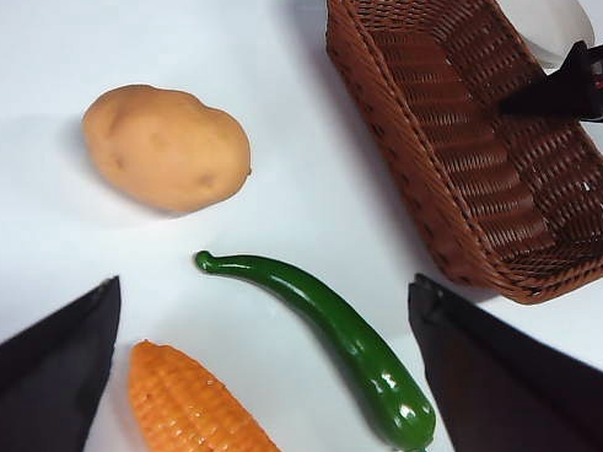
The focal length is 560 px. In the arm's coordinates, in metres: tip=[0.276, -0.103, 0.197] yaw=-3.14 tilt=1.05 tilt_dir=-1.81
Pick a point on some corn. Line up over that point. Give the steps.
Corn: pixel (202, 421)
Going straight down, the gripper lands at: (140, 427)
Error right in the picture ≈ 0.022 m
Error up in the picture ≈ 0.001 m
Picture right, in the arm's axes = (cos(yaw), sin(yaw)) = (cos(-3.14), sin(-3.14)) = (-1.000, -0.002)
Picture up, in the arm's axes = (-sin(yaw), cos(yaw)) = (0.002, -1.000)
Move = error right · picture right + error up · picture up = 0.022 · (-1.000, -0.002) + 0.001 · (0.002, -1.000) = (-0.022, -0.001) m
Target = tip + move = (0.276, -0.103) + (-0.022, -0.001) = (0.254, -0.104) m
Length of the move = √((-0.022)² + (-0.001)²) = 0.022 m
Lined up already (within 0.02 m)? 0.022 ≥ 0.02, so no
